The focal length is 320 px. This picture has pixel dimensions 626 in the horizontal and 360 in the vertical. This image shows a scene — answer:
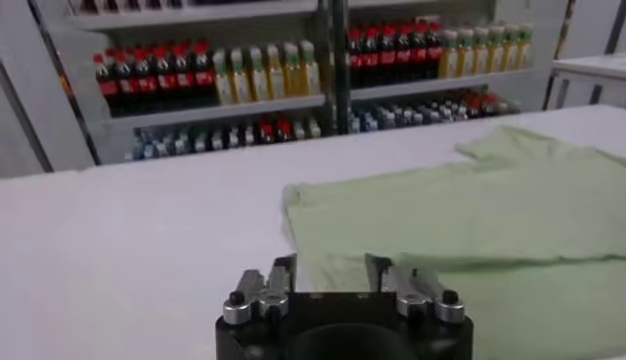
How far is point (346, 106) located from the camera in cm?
131.1

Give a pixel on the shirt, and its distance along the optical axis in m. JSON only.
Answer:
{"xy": [469, 215], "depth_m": 0.425}

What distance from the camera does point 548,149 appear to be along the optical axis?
0.585 meters

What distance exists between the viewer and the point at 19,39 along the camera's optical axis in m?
1.597

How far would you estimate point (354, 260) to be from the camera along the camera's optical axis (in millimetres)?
364

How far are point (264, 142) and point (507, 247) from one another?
1163mm

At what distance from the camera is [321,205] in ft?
1.542

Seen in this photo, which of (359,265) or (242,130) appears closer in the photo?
(359,265)

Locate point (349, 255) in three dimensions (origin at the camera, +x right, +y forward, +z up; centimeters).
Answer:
(4.2, 37.2, -8.1)

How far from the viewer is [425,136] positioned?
2.210 feet

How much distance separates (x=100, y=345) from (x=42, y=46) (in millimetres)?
1964

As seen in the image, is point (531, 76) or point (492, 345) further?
point (531, 76)

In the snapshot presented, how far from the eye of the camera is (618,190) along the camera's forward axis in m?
0.453

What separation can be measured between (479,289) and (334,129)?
108.4 centimetres

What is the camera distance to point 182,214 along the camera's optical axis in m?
0.473

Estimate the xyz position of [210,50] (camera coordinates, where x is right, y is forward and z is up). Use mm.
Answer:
(-470, 1473, 617)

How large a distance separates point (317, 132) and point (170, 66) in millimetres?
641
